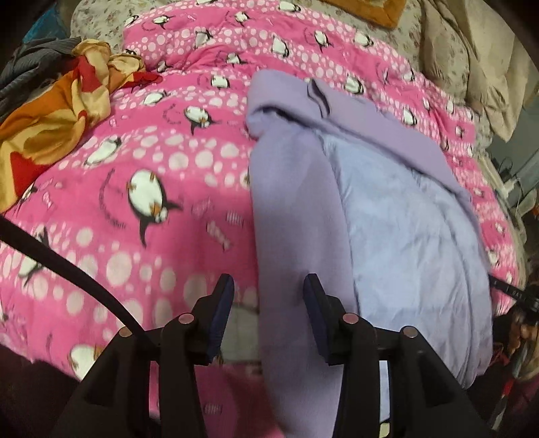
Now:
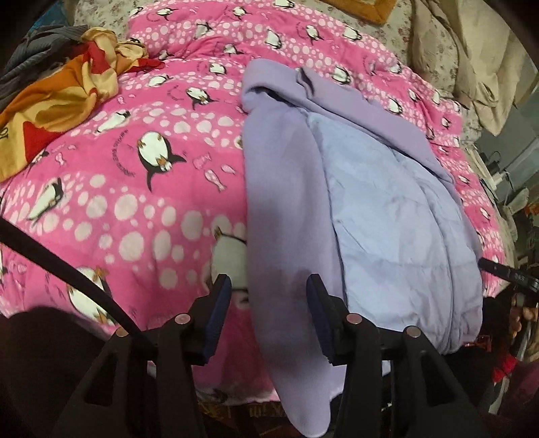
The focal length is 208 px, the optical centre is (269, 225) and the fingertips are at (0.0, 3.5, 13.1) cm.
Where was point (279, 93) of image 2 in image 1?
[290, 113]
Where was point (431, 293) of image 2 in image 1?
[448, 336]
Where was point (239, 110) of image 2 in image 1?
[244, 134]
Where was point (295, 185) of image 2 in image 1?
[312, 236]
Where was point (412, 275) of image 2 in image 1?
[431, 321]
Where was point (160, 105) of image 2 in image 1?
[154, 131]
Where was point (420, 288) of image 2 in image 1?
[438, 333]
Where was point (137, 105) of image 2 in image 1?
[130, 130]
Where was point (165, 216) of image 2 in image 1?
[164, 280]
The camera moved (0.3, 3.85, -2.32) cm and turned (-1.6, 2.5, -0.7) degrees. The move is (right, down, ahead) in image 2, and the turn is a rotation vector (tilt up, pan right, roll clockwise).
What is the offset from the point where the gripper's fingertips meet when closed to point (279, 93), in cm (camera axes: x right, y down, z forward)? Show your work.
Match in image 1: (290, 113)
Lens distortion: too large to triangulate
Depth by eye: about 22.3 cm
Right of the camera: about 1.3 cm
Down from the camera: about -16.6 cm
From the fingertips = (right, down, depth) - fingertips = (1.3, -16.6, 22.3) - (0.0, 3.5, 13.1) = (1.3, -20.1, 9.2) cm
If I closed now, would that point be between the fingertips? no
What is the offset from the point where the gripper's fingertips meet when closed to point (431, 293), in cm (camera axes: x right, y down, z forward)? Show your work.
Match in image 1: (448, 336)
Lens distortion: too large to triangulate
Depth by eye: about 16.1 cm
Right of the camera: about 17.1 cm
Down from the camera: about 7.2 cm
From the fingertips = (right, down, depth) - fingertips = (17.1, 7.2, 16.1) - (0.0, 3.5, 13.1) = (17.1, 3.7, 3.0) cm
If I closed now, would that point be between the fingertips? no
